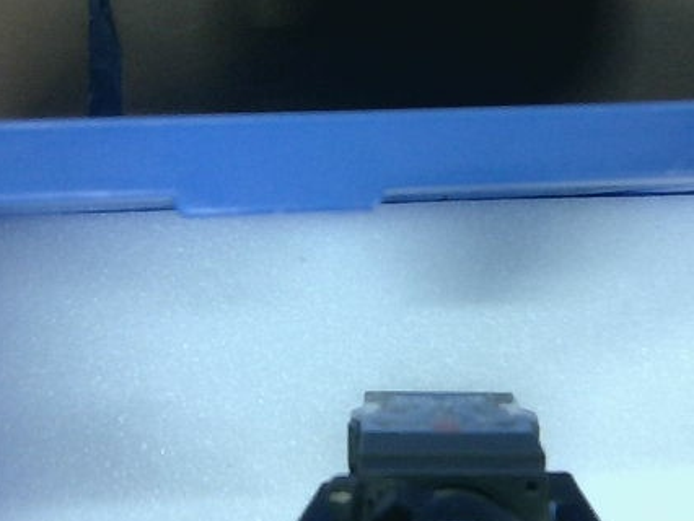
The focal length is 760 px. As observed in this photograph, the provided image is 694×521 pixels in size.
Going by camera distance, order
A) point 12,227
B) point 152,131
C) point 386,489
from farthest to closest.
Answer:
1. point 12,227
2. point 386,489
3. point 152,131

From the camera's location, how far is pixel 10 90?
9.51 inches

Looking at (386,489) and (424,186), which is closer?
(424,186)

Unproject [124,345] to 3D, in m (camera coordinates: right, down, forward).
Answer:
(-0.068, 0.026, 0.238)

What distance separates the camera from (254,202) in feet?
0.391

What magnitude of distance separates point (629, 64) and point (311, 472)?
0.558ft

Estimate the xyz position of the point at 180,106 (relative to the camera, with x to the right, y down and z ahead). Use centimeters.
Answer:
(-5.3, -4.9, 24.4)

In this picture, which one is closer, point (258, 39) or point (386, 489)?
point (386, 489)

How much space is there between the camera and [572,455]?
0.245 meters

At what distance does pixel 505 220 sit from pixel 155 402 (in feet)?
0.406

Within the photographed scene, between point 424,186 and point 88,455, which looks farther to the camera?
point 88,455

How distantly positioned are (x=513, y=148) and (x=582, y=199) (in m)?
0.128

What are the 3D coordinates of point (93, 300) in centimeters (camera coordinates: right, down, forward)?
(-7.8, 1.2, 23.7)

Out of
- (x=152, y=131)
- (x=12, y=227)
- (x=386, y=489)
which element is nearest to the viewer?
(x=152, y=131)

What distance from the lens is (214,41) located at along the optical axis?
243 mm

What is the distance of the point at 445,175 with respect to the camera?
0.119m

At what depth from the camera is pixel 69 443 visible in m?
0.240

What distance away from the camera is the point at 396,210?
23.9cm

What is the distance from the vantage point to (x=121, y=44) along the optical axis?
0.242m

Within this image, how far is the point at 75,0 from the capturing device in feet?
0.790

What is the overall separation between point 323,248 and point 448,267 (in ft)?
0.132

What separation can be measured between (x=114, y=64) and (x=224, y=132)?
0.467 feet

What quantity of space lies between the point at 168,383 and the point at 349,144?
144mm
